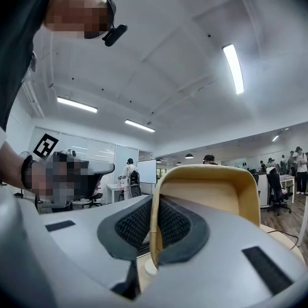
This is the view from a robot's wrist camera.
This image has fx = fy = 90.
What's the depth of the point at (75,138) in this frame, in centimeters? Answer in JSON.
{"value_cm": 292.4}

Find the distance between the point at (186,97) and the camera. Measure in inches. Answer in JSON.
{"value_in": 78.1}

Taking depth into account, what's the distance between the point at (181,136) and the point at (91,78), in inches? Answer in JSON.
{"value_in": 161.4}

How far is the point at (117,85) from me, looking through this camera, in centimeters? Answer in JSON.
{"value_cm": 246.0}

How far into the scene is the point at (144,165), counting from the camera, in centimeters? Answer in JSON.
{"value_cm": 373.5}

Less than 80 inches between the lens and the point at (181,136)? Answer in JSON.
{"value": false}

